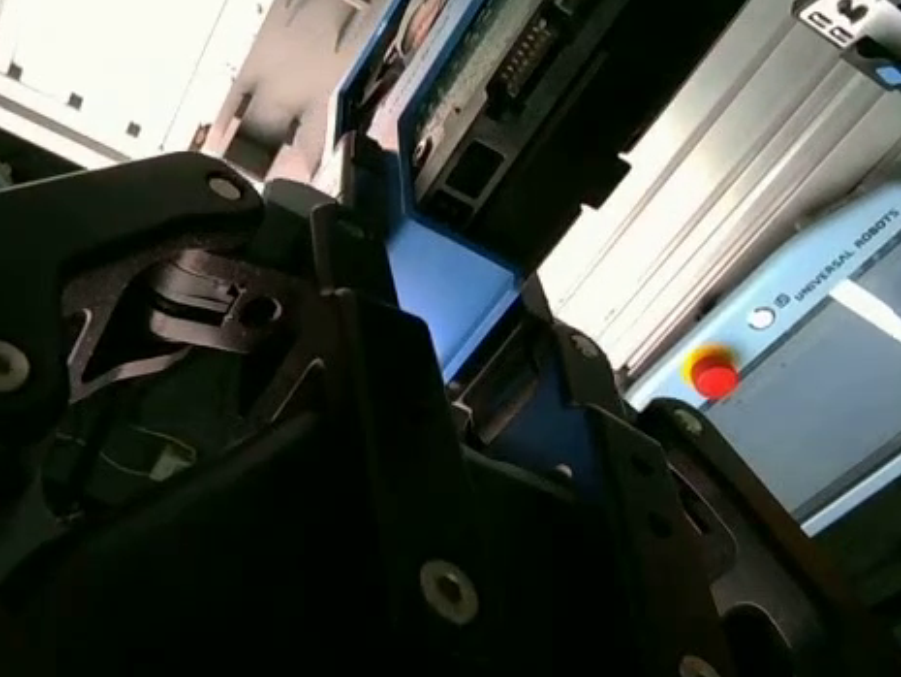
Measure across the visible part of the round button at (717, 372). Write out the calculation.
True span ≈ 3.2 cm
Opposite edges: (699, 391), (732, 358)
Span in pixels = √((732 − 699)² + (391 − 358)²) = 47 px
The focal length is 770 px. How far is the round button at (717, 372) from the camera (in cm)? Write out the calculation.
Depth = focal length × true span / span in pixels = 770 × 3.2 / 47 = 52.4 cm
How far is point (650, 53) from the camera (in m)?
0.116
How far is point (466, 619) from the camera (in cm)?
6.6
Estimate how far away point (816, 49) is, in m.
0.464
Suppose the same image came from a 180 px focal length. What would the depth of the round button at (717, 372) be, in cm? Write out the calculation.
Depth = focal length × true span / span in pixels = 180 × 3.2 / 47 = 12.3 cm
